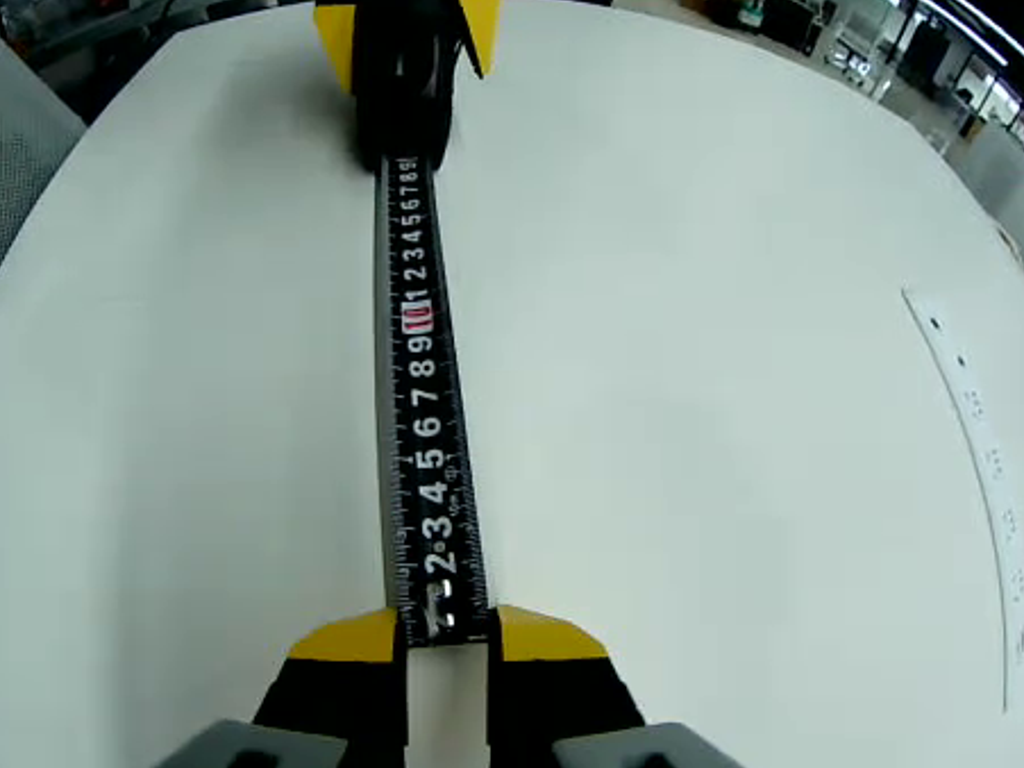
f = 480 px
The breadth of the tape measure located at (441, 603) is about 0.024 m.
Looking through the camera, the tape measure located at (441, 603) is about 0.117 m away.
